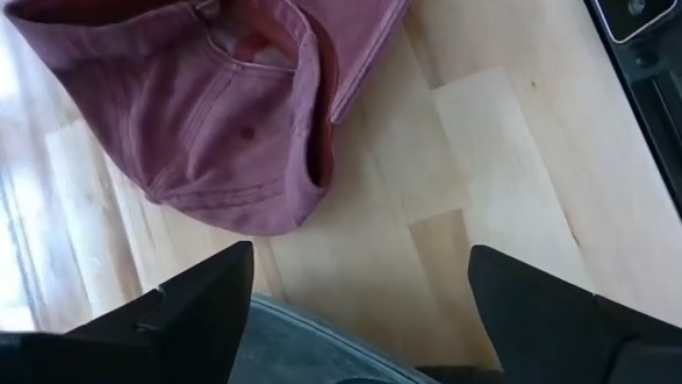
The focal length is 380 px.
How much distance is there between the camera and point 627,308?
0.069 m

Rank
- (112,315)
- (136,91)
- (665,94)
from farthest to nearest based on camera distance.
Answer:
(136,91) → (665,94) → (112,315)

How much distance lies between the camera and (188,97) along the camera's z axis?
9.90 inches

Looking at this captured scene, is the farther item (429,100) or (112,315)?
(429,100)

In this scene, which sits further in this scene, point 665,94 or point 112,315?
point 665,94

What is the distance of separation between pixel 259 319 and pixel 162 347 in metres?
0.159

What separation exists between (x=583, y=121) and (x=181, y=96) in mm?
252

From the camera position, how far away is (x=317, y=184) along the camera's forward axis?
0.588ft

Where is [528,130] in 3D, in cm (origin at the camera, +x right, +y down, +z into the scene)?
(11.1, -3.6, 22.4)

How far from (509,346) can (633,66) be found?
0.663 ft

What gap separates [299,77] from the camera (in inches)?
8.79

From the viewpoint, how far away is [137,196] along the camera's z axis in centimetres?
26.6

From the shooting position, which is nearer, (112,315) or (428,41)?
(112,315)

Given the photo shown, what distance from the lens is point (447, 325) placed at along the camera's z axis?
22.6 centimetres

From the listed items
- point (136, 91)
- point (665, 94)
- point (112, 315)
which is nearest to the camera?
point (112, 315)

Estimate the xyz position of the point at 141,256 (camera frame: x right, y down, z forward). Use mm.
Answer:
(-142, 46, 263)

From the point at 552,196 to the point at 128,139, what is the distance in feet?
0.884

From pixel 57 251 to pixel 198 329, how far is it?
27.4 centimetres

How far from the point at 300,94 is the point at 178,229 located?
0.424ft

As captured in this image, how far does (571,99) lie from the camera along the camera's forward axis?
221 millimetres

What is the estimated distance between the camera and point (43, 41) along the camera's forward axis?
0.211 metres

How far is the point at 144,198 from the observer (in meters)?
0.265

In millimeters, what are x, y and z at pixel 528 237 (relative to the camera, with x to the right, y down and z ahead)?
(110, 27, 221)
